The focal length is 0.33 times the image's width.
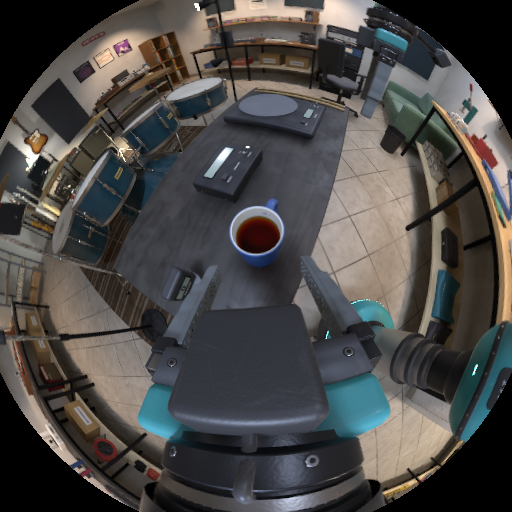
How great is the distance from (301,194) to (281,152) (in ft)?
0.48

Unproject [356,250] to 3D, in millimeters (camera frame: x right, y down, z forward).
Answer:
(680, -37, 1009)

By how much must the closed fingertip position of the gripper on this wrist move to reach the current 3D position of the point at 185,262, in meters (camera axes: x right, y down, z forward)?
(-0.153, 0.002, 0.169)

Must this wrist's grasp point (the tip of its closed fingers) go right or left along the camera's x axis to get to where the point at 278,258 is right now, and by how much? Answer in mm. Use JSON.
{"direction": "right", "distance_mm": 40}

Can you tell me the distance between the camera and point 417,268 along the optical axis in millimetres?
928

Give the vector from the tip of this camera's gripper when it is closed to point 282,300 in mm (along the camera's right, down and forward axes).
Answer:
(46, 71, 138)

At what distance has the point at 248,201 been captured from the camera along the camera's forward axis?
360 millimetres

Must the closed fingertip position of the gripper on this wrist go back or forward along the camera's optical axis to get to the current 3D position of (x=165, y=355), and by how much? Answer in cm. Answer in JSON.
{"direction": "back", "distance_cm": 11.3}

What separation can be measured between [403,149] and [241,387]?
2.59m

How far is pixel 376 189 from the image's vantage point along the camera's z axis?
3.643 feet

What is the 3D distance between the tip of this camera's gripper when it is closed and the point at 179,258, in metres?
0.24

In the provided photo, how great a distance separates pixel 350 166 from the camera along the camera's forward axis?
1.18 metres

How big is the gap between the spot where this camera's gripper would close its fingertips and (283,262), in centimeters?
16.2

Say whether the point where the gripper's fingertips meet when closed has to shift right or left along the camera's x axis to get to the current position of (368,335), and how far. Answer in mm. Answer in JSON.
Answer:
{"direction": "right", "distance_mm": 48}

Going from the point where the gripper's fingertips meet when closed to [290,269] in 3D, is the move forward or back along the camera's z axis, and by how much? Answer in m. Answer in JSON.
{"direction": "forward", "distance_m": 0.150}

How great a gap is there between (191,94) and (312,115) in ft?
2.28

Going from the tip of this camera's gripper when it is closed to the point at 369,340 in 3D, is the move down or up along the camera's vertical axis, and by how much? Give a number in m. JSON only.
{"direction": "down", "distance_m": 0.027}

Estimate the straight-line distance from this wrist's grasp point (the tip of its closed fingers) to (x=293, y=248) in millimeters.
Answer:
176

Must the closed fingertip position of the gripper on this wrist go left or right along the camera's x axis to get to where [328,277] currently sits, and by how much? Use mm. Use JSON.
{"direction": "right", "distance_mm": 50}

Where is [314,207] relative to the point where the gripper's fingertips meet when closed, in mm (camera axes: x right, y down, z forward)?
(124, -118, 177)
